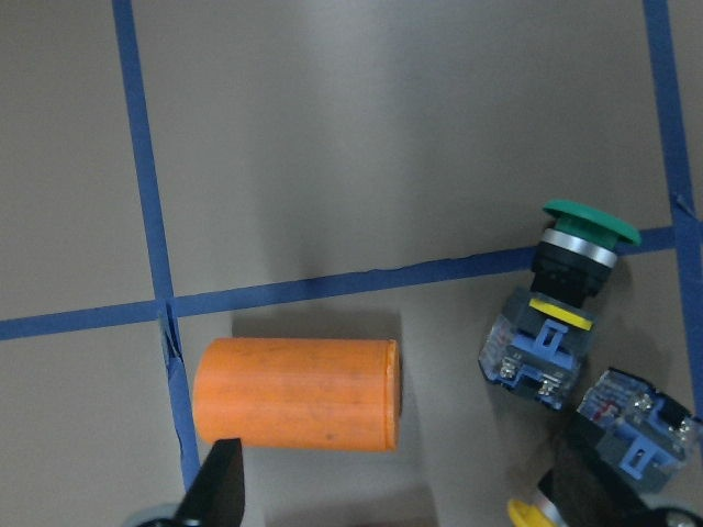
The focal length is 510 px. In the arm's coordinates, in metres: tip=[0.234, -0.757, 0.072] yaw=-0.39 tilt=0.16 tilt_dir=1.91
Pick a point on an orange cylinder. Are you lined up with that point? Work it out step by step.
Orange cylinder: at (269, 392)
Going straight down, the gripper lands at: (397, 415)
Gap right in the picture ≈ -0.050 m
Gap up in the picture ≈ 0.009 m
Picture right, in the arm's axes = (cos(yaw), sin(yaw)) = (cos(-0.39), sin(-0.39)) = (0.925, -0.380)
Picture up, in the arm's axes = (-sin(yaw), cos(yaw)) = (0.380, 0.925)
Move = gap right × picture right + gap up × picture up = -0.050 × (0.925, -0.380) + 0.009 × (0.380, 0.925) = (-0.043, 0.027) m
Target = tip + move = (0.234, -0.757) + (-0.043, 0.027) = (0.191, -0.730) m
Length of the move = √((-0.043)² + 0.027²) = 0.051 m
Lined up (within 0.02 m)? 0.051 ≥ 0.02, so no
